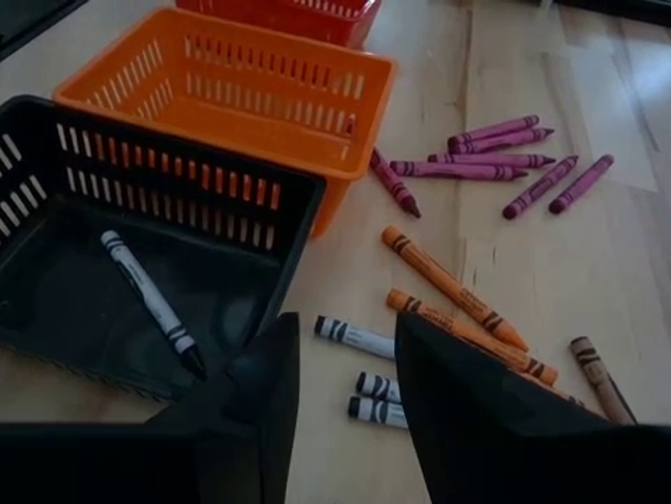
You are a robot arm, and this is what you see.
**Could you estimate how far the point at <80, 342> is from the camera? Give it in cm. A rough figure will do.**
19 centimetres.

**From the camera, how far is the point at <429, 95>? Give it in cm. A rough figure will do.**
36 centimetres.

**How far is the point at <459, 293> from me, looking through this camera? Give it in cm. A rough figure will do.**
23 centimetres.

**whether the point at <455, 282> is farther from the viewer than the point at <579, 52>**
No.

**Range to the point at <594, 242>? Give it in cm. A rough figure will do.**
28 centimetres.

